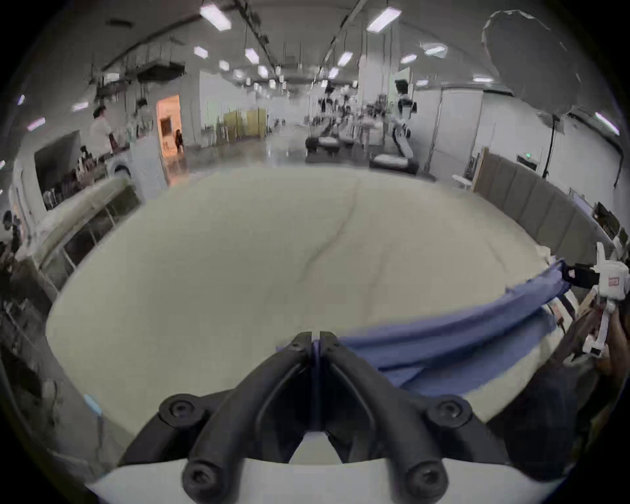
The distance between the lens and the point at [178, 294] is 26.6 centimetres.
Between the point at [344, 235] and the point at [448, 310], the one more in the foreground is the point at [448, 310].
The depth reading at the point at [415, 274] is 33.1 centimetres.
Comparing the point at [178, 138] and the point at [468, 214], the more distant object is the point at [178, 138].
